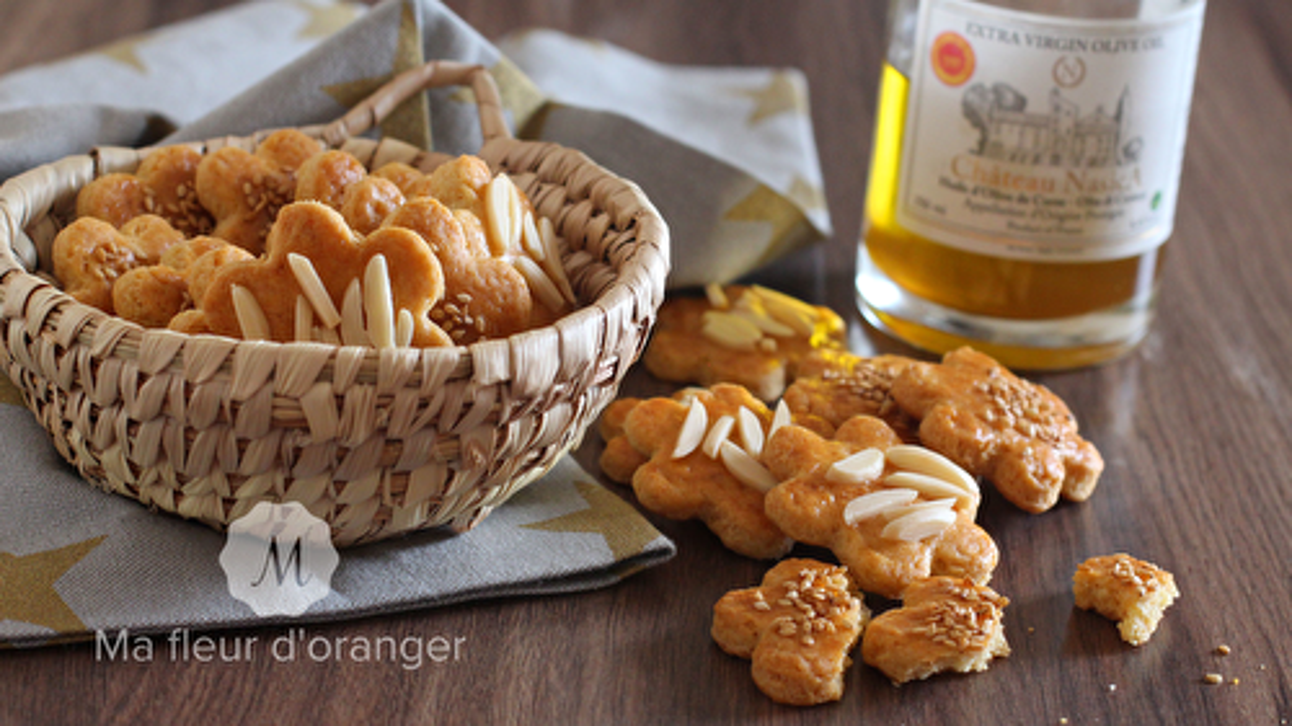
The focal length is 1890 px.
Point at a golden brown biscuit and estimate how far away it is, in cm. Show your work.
Position in the image: (332, 272)
Edges: (210, 282), (440, 269)
Size in pixels = √((440 - 210)² + (282 - 269)²) = 230 px
Physical size ≈ 5.8 cm
Distance from the camera = focal length · physical size / size in pixels = 1890 · 5.8 / 230 = 47.7 cm
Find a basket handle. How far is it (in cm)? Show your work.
Position in the image: (422, 83)
Edges: (324, 127), (497, 89)
Size in pixels = √((497 - 324)² + (127 - 89)²) = 177 px
Physical size ≈ 5.7 cm
Distance from the camera = focal length · physical size / size in pixels = 1890 · 5.7 / 177 = 60.9 cm
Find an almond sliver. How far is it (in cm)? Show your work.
Position in the image: (378, 303)
Edges: (375, 257), (383, 347)
Size in pixels = √((383 - 375)² + (347 - 257)²) = 90 px
Physical size ≈ 2.3 cm
Distance from the camera = focal length · physical size / size in pixels = 1890 · 2.3 / 90 = 48.3 cm
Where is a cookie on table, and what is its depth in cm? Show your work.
Position in the image: (877, 505)
Edges: (763, 450), (996, 561)
Size in pixels = √((996 - 763)² + (561 - 450)²) = 258 px
Physical size ≈ 6.9 cm
Distance from the camera = focal length · physical size / size in pixels = 1890 · 6.9 / 258 = 50.5 cm
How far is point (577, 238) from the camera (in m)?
0.555
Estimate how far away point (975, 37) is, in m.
0.591
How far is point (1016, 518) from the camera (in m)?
0.546
